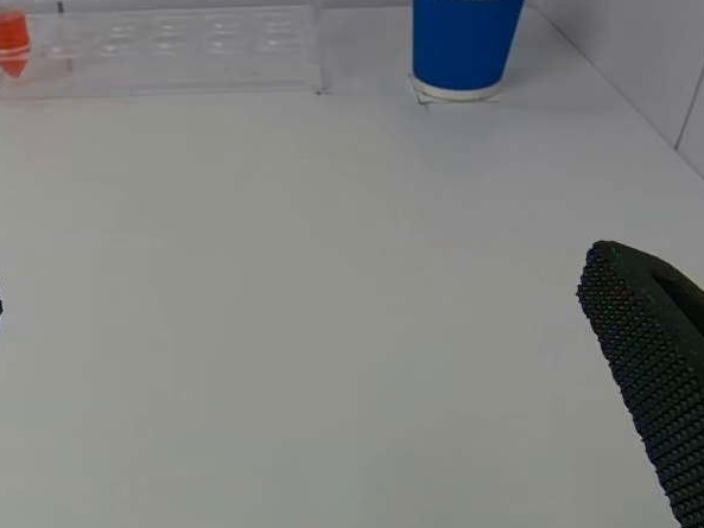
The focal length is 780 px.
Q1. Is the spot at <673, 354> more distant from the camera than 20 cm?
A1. no

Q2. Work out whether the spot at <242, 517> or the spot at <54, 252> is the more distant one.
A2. the spot at <54, 252>

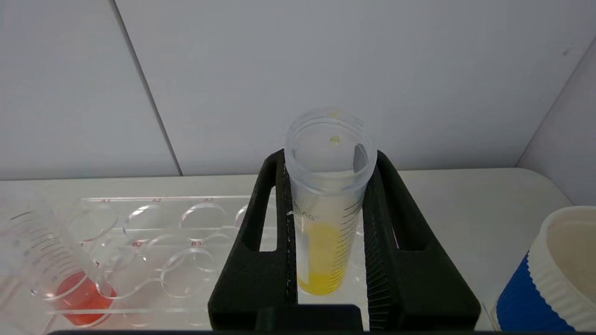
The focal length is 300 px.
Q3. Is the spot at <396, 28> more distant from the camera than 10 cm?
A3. yes

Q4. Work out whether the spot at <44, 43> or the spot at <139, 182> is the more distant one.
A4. the spot at <139, 182>

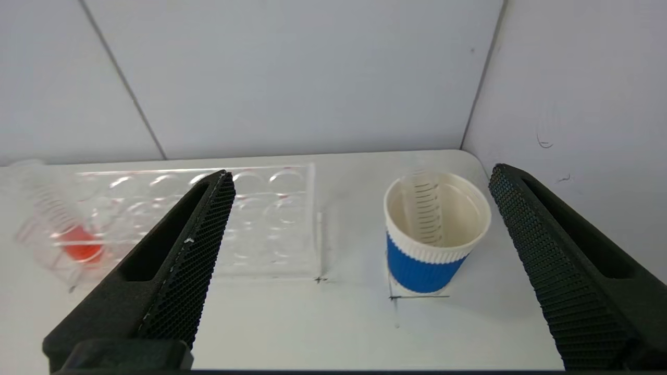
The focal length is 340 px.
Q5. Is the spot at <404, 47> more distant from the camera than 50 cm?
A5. no

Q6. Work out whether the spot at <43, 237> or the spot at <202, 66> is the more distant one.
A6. the spot at <202, 66>

